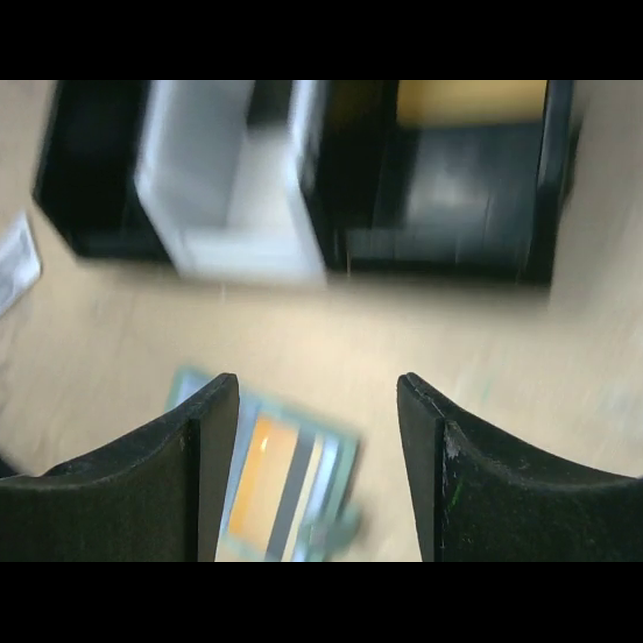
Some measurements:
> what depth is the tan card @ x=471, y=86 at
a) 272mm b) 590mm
a) 272mm
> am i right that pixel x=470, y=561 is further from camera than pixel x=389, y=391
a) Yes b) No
b) No
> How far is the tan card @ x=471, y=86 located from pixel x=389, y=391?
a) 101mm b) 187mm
b) 187mm
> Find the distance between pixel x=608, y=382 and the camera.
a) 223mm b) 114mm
a) 223mm
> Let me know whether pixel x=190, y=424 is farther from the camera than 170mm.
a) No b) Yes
a) No
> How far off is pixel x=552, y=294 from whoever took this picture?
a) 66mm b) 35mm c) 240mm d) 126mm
c) 240mm
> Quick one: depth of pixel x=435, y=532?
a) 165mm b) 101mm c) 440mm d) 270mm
b) 101mm
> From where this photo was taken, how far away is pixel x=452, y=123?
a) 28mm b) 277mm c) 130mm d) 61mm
b) 277mm
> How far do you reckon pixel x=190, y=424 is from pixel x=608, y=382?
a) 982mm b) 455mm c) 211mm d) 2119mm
c) 211mm
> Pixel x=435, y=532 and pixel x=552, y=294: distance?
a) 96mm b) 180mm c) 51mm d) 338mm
b) 180mm
